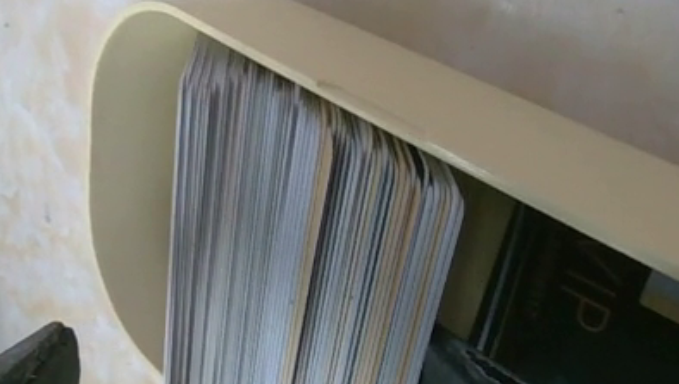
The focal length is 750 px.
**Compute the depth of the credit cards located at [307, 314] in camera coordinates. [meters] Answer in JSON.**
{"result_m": 0.156}

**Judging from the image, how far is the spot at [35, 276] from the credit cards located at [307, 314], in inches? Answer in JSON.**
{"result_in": 10.2}

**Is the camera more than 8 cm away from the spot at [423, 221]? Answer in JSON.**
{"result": true}

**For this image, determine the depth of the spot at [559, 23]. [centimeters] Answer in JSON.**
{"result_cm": 14.9}

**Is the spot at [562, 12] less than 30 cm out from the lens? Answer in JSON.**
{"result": true}

